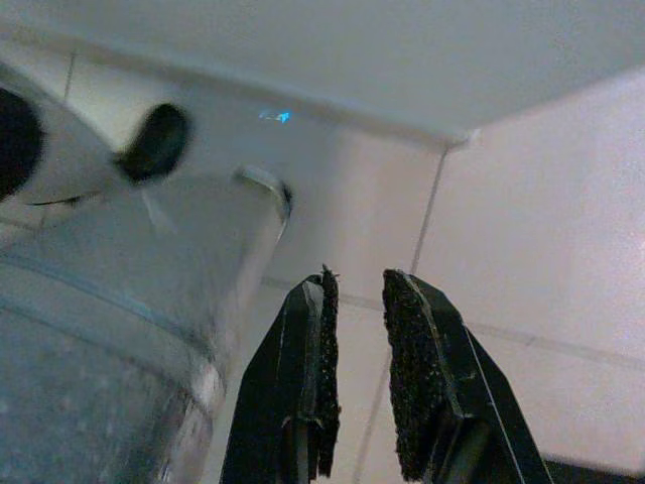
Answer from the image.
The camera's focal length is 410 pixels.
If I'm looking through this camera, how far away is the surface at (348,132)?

0.611 m.

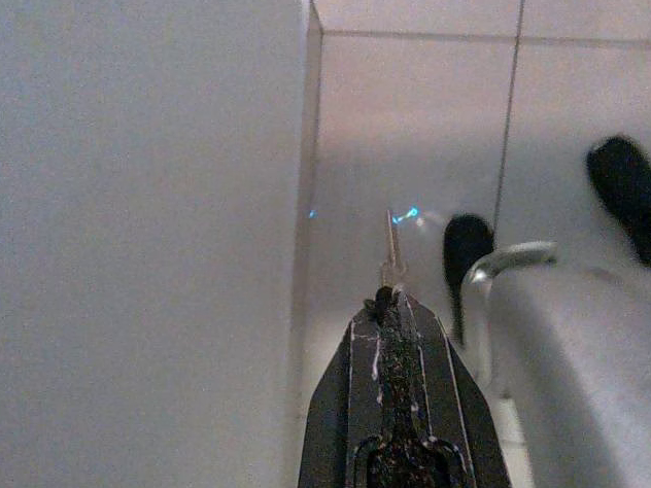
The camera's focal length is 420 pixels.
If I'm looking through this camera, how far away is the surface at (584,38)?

0.580 m.

